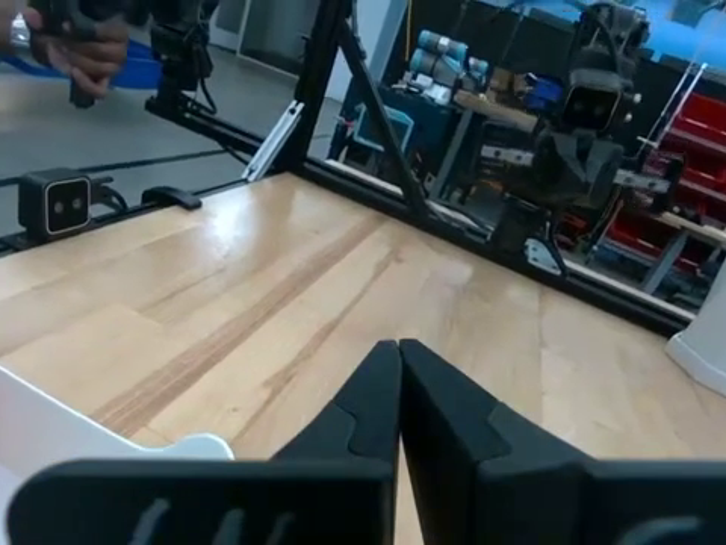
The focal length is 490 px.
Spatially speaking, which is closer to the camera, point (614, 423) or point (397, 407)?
point (397, 407)

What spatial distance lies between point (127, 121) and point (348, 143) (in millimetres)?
1589

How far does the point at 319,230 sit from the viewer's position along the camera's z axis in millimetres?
590

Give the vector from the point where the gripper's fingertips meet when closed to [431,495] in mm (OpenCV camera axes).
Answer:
(4, 16, -33)

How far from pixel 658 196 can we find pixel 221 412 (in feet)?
1.38

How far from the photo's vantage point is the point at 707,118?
327.6 cm

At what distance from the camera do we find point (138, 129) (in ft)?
10.20

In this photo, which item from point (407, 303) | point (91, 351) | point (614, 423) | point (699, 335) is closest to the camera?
point (91, 351)

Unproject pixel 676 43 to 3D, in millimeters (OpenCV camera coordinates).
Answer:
(2386, -1747, 3787)

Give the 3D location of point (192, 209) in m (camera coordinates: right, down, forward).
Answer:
(-0.185, -0.068, 0.524)

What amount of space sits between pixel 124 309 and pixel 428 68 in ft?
8.24

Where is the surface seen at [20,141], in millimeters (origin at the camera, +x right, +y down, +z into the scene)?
(-1690, -645, 2337)

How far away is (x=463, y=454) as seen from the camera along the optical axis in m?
0.06

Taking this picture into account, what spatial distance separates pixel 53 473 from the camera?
1.35 inches

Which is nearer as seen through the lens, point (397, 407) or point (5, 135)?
point (397, 407)

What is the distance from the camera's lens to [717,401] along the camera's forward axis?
534 mm

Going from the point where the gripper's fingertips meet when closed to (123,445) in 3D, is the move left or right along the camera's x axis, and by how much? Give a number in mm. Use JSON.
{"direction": "left", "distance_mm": 97}

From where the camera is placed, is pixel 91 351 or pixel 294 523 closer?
pixel 294 523

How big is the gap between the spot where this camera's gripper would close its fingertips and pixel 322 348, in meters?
0.28

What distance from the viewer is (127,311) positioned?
0.34 meters

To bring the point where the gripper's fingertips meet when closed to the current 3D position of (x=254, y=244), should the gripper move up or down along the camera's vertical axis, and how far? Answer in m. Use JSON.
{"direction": "up", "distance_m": 0.048}

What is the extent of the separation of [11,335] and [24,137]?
8.883 ft

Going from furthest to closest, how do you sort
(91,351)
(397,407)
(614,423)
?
(614,423) → (91,351) → (397,407)

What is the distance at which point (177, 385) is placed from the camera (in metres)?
0.29

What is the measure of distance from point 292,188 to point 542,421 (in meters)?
0.46

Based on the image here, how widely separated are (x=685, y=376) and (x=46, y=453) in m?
0.62

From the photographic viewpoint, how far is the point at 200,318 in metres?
0.36
